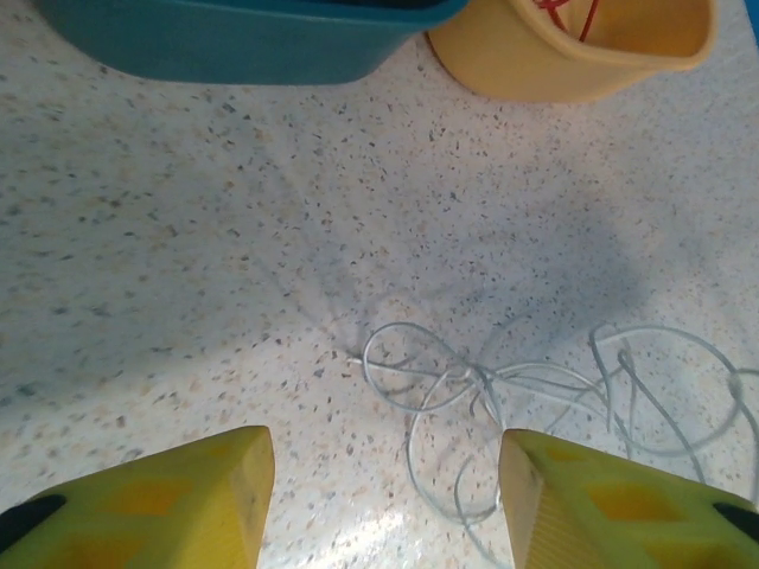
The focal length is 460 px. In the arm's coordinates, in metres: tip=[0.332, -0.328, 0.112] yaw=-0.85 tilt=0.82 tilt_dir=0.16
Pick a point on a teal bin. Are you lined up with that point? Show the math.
Teal bin: at (243, 42)
Where the gripper would land if lowered vertically: (263, 416)
Error right in the image ≈ -0.026 m
Error up in the image ≈ 0.119 m
Image right, in the arm's axes = (cos(yaw), sin(yaw)) = (cos(-0.85), sin(-0.85)) = (0.660, -0.751)
Image up, in the arm's axes = (-sin(yaw), cos(yaw)) = (0.751, 0.660)
Move = error right · image right + error up · image up = -0.026 · (0.660, -0.751) + 0.119 · (0.751, 0.660) = (0.072, 0.098) m
Target = tip + move = (0.332, -0.328) + (0.072, 0.098) = (0.404, -0.230) m
Length of the move = √(0.072² + 0.098²) = 0.122 m
Lined up (within 0.02 m)? 0.122 ≥ 0.02, so no
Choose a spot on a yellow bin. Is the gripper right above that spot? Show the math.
Yellow bin: at (504, 48)
Where the gripper would land if lowered vertically: (263, 416)
Error right in the image ≈ 0.084 m
Error up in the image ≈ 0.156 m
Image right, in the arm's axes = (cos(yaw), sin(yaw)) = (cos(-0.85), sin(-0.85)) = (0.660, -0.751)
Image up, in the arm's axes = (-sin(yaw), cos(yaw)) = (0.751, 0.660)
Move = error right · image right + error up · image up = 0.084 · (0.660, -0.751) + 0.156 · (0.751, 0.660) = (0.173, 0.040) m
Target = tip + move = (0.332, -0.328) + (0.173, 0.040) = (0.505, -0.288) m
Length of the move = √(0.173² + 0.040²) = 0.178 m
Lined up (within 0.02 m)? 0.178 ≥ 0.02, so no
